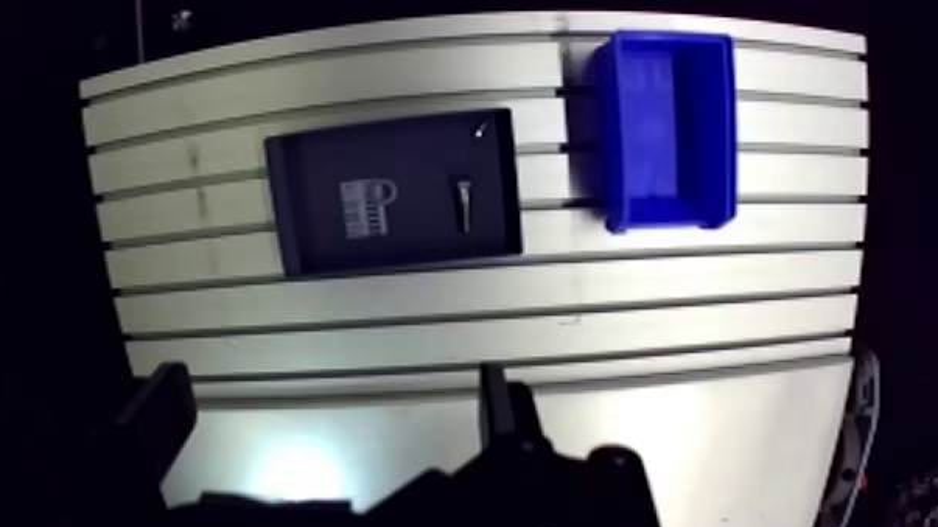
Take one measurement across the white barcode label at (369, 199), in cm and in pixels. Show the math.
Real size ≈ 5.0 cm
Opposite edges: (368, 179), (372, 234)
Size in the image = √((372 − 368)² + (234 − 179)²) = 55 px
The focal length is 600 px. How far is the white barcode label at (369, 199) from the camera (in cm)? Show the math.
Depth = focal length × real size / size in the image = 600 × 5.0 / 55 = 54.5 cm
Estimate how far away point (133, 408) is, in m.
0.14
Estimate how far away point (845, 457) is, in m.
0.58
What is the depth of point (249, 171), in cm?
52.1
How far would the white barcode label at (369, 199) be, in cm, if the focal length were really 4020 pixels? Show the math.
Depth = focal length × real size / size in the image = 4020 × 5.0 / 55 = 365.5 cm
